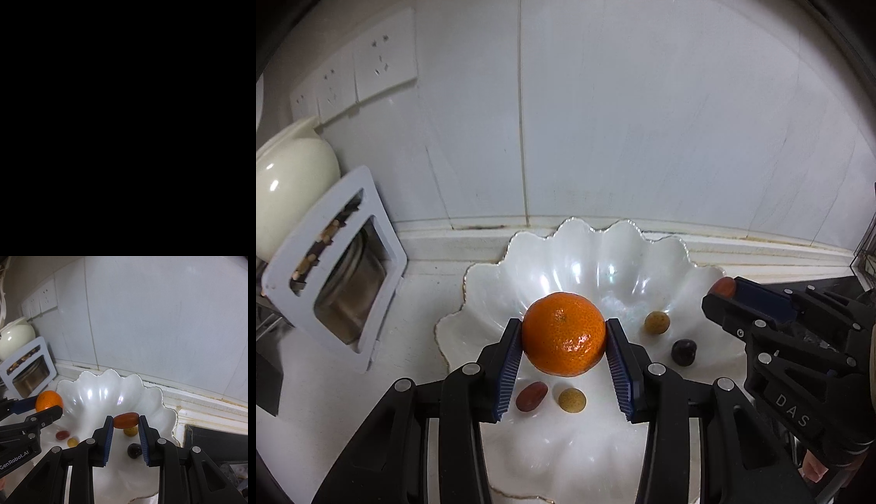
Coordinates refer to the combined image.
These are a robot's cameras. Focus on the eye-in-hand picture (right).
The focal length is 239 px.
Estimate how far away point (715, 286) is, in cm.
13.9
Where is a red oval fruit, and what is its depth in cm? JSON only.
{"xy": [531, 395], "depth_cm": 17.6}
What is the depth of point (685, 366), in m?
0.199
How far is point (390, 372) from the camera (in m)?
0.194
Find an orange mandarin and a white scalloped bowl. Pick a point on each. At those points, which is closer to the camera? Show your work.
Orange mandarin: pixel (563, 335), depth ~ 10.1 cm
White scalloped bowl: pixel (597, 256), depth ~ 26.8 cm
Depths: 10.1 < 26.8
Answer: orange mandarin
